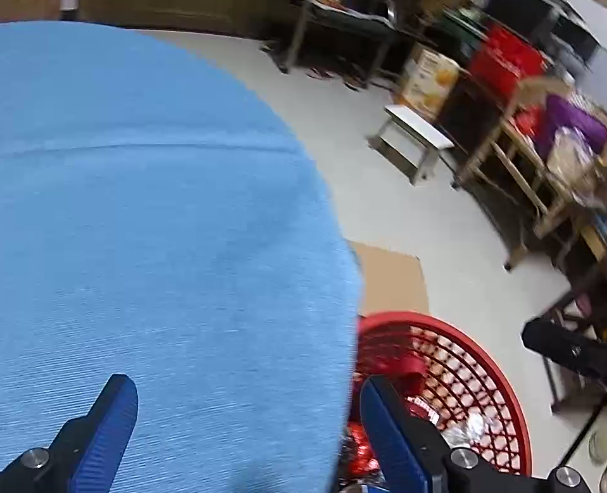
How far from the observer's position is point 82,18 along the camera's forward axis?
1.888 metres

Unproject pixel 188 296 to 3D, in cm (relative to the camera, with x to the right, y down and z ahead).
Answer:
(-6.8, 2.9, 22.1)

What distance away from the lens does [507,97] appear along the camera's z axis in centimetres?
158.5

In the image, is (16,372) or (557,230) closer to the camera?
(16,372)

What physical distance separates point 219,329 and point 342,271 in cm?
10.7

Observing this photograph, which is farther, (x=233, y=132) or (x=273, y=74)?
(x=273, y=74)

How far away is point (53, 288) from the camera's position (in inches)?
7.52

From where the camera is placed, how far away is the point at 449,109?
1910 mm

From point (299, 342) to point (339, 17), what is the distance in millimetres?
2090

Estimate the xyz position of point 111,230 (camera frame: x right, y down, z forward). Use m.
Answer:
(-0.125, -0.012, 0.233)

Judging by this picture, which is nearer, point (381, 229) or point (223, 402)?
point (223, 402)

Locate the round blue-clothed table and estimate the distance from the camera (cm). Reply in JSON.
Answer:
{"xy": [57, 257], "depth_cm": 20.5}

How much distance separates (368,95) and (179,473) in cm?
242.1

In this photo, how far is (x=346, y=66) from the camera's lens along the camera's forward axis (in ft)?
8.233

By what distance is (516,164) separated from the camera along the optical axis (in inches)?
62.60

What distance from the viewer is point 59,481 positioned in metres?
0.056

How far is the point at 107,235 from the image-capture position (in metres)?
0.229

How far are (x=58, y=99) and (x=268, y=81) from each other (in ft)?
5.945
